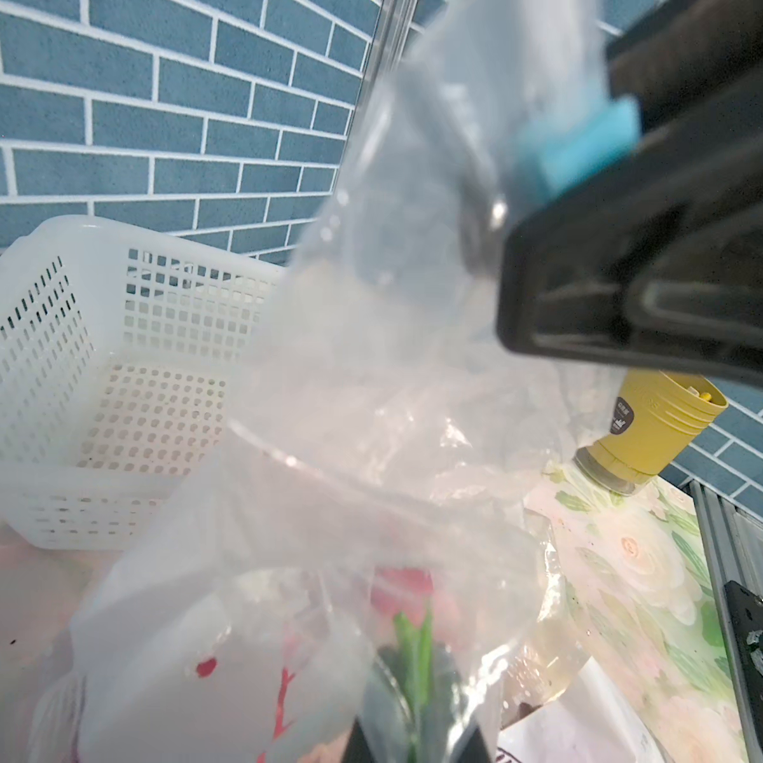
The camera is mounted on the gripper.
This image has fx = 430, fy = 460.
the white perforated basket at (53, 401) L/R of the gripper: Left.
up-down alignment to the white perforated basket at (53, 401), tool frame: 0.044 metres down.
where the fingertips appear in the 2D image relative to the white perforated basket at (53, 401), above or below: Below.
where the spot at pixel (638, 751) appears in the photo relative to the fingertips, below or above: Below.
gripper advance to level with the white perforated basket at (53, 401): 0.211 metres.
